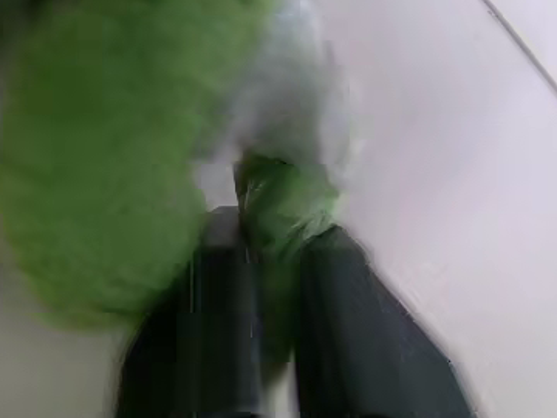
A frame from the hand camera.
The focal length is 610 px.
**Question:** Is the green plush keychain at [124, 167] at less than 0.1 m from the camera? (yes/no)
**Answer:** yes

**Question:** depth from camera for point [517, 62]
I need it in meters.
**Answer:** 0.200 m

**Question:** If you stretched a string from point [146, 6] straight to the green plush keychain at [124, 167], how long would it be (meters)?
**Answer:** 0.017 m

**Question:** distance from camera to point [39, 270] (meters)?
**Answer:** 0.067 m

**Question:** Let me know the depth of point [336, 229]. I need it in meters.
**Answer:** 0.081 m

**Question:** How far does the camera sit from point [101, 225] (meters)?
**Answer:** 0.065 m

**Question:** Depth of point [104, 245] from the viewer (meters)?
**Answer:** 0.065 m

